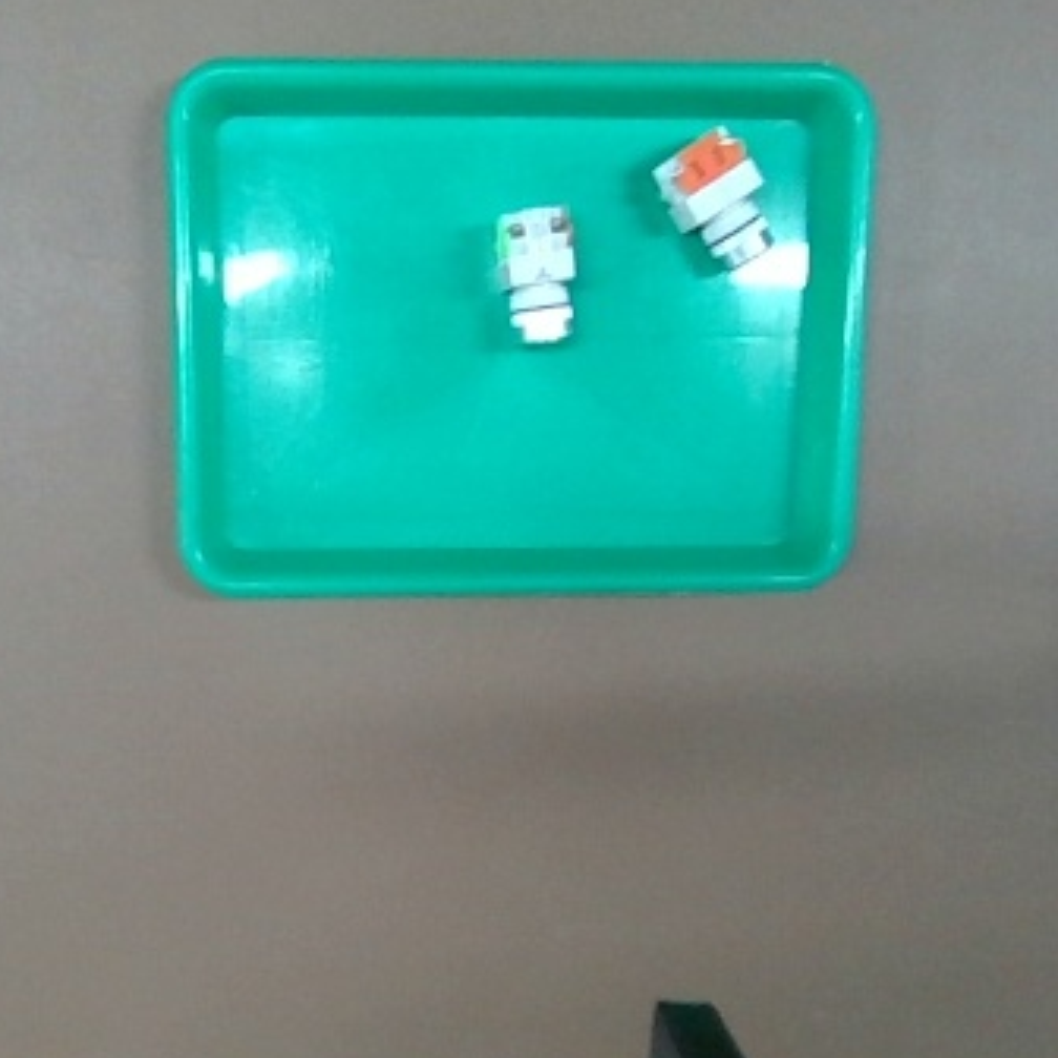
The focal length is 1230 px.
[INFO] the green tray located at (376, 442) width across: 33.5 cm
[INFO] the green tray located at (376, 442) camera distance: 62.2 cm
